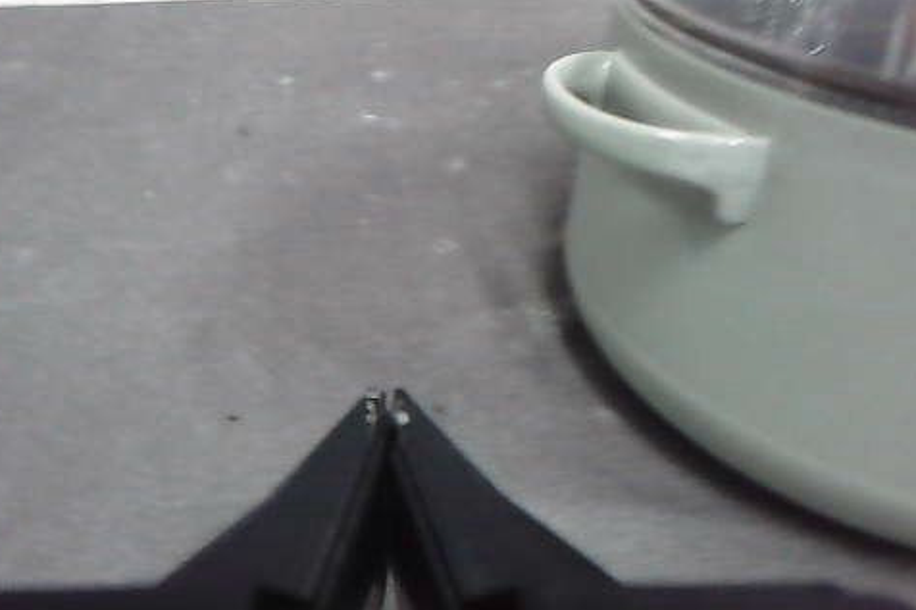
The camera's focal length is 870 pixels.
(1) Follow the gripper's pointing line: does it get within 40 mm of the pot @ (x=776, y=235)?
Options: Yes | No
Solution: No
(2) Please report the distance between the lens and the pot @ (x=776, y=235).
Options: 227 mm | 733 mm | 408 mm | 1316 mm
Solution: 227 mm
